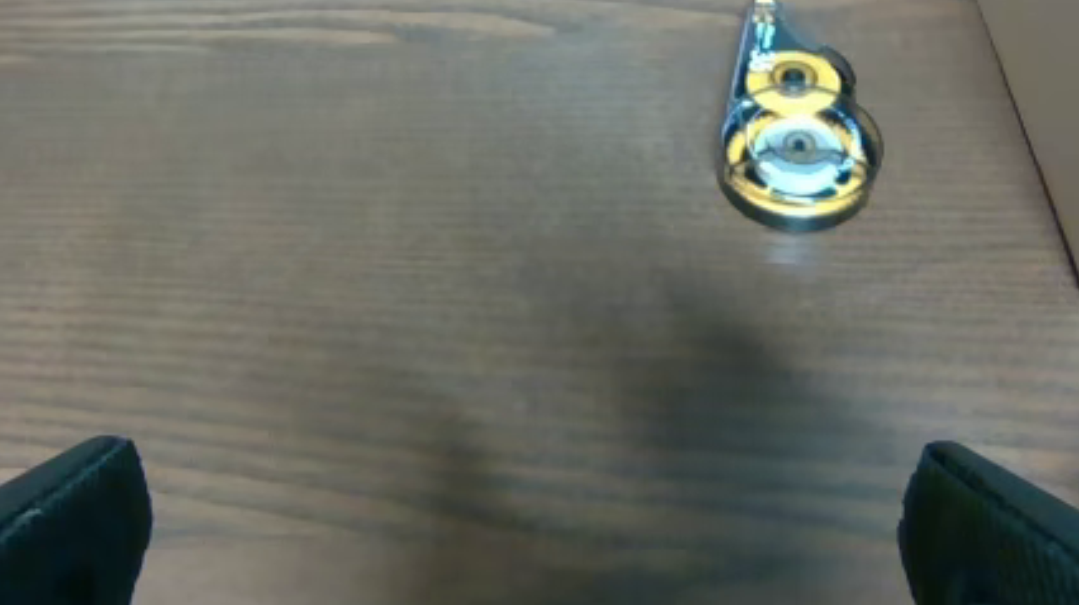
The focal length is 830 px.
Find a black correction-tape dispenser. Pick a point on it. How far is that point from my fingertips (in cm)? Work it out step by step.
Where the fingertips would meet: pixel (509, 486), depth ≈ 9.5 cm
Black correction-tape dispenser: pixel (801, 143), depth ≈ 24.5 cm
Ahead = object depth − fingertip depth = 24.5 − 9.5 = 15.0 cm
Right of the fingertips ≈ 8.5 cm
Down from the fingertips ≈ -4.9 cm
Distance = √(ahead² + right² + down²) = √(15.0² + 8.5² + (-4.9)²) = 17.9 cm
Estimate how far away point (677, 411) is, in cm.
21.3
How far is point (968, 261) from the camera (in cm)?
22.8
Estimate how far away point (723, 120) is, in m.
0.271
